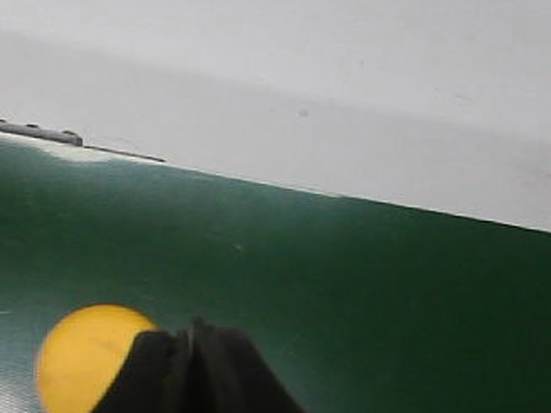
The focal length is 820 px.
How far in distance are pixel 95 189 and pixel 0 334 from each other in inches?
2.50

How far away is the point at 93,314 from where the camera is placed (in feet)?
0.897

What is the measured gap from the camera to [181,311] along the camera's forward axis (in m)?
0.303

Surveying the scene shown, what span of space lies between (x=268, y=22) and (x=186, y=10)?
0.043 meters

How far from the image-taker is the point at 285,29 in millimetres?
423

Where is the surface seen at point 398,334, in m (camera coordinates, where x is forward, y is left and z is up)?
(0.316, -0.045, -0.048)

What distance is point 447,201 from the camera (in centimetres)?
41.1

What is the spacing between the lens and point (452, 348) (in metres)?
0.319

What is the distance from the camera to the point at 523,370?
0.321 metres

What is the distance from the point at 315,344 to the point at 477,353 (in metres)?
0.061

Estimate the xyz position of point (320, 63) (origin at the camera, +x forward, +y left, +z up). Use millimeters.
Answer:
(421, -23, 72)

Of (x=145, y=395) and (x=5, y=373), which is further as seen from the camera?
(x=5, y=373)

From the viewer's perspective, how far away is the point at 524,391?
319 millimetres

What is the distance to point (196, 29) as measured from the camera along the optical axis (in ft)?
1.356

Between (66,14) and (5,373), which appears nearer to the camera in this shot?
(5,373)

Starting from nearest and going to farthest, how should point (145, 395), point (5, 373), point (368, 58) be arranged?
point (145, 395) < point (5, 373) < point (368, 58)

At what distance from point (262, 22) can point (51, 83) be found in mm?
111

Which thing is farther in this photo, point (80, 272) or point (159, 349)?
point (80, 272)

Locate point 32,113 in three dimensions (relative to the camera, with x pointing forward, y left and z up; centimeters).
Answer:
(38.4, 11.5, 4.4)

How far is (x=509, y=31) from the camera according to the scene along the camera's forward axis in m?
0.448

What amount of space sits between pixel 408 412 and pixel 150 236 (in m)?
0.114

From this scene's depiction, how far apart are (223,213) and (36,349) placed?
0.086 m

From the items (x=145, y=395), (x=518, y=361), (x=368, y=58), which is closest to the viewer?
(x=145, y=395)
